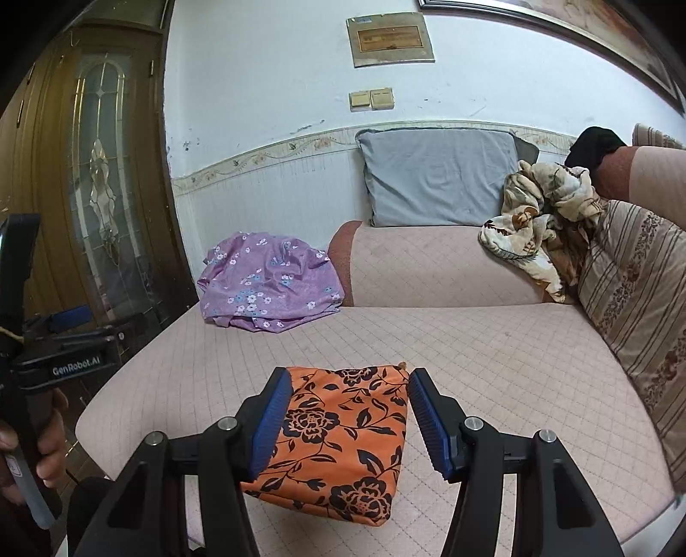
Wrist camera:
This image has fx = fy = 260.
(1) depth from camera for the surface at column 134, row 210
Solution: 85.2cm.
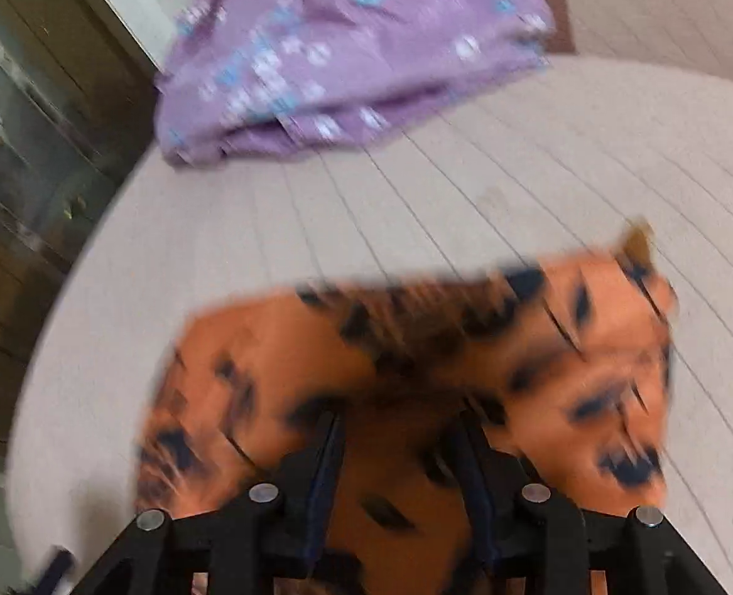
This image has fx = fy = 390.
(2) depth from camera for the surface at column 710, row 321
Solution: 13.1cm.
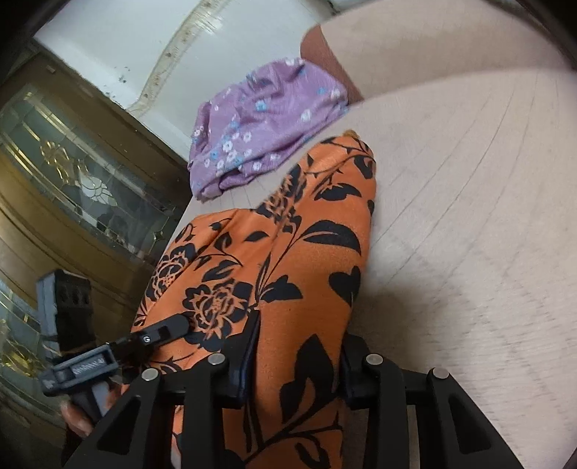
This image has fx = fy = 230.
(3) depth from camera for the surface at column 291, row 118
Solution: 40.8cm.
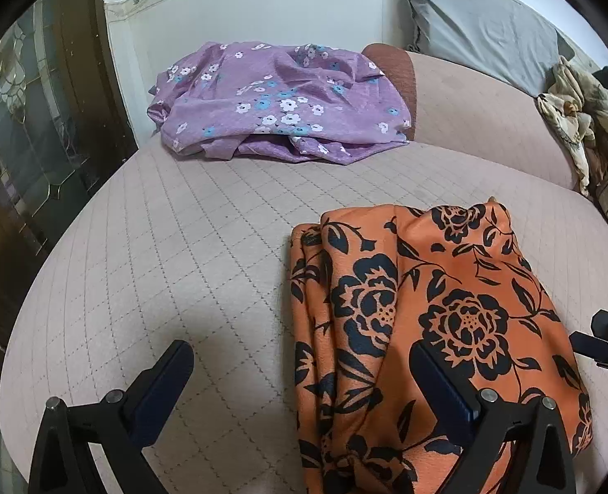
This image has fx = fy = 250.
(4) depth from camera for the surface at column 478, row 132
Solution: 44.4cm.
